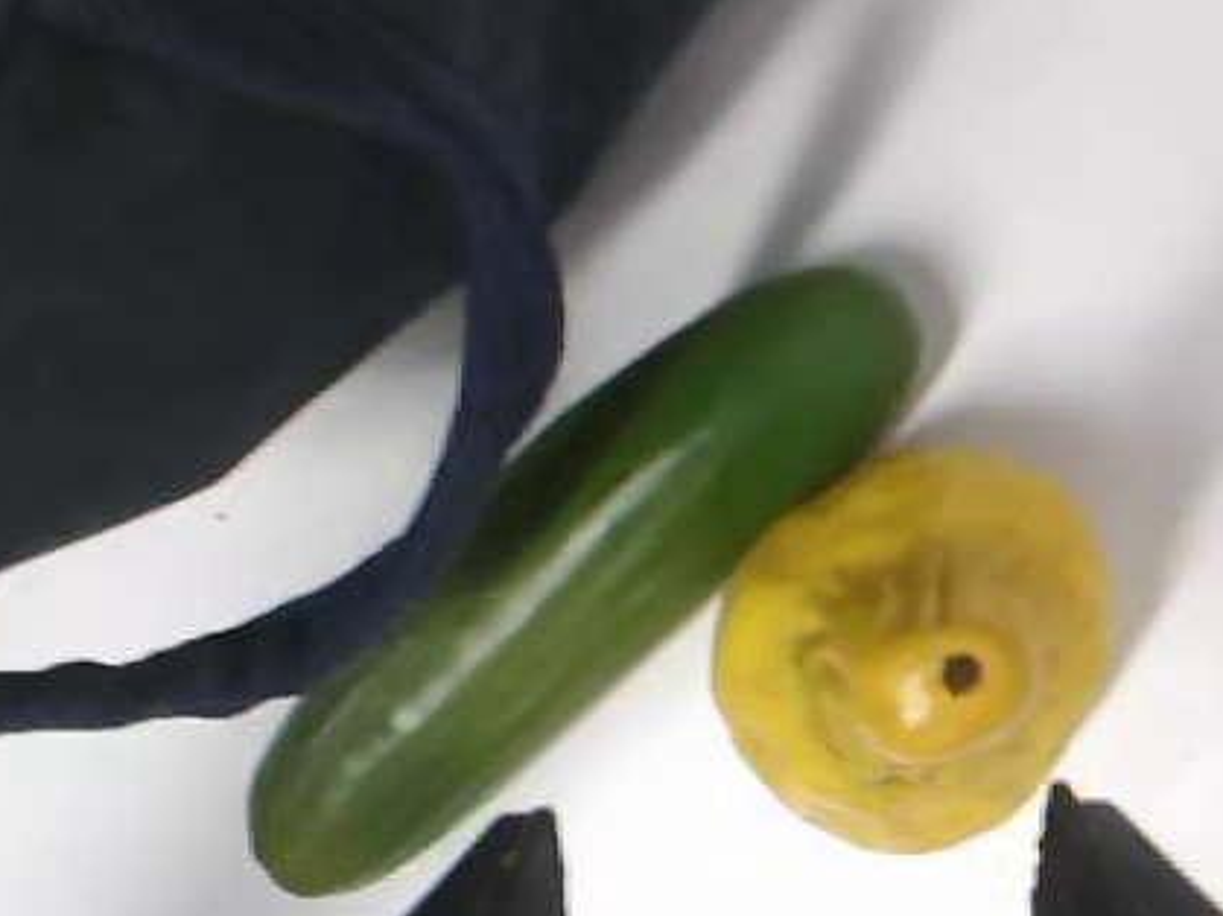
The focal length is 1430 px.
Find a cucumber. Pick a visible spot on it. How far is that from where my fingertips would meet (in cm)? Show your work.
Where the fingertips would meet: at (795, 890), depth ~ 12.1 cm
Cucumber: at (637, 500), depth ~ 25.9 cm
Forward = object depth - fingertip depth = 25.9 - 12.1 = 13.8 cm
Right of the fingertips ~ -3.0 cm
Down from the fingertips ~ -4.2 cm
Distance = sqrt(forward**2 + right**2 + down**2) = sqrt(13.8**2 + (-3.0)**2 + (-4.2)**2) = 14.7 cm
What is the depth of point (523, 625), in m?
0.268
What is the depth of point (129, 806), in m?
0.355
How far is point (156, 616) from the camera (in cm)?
34.7
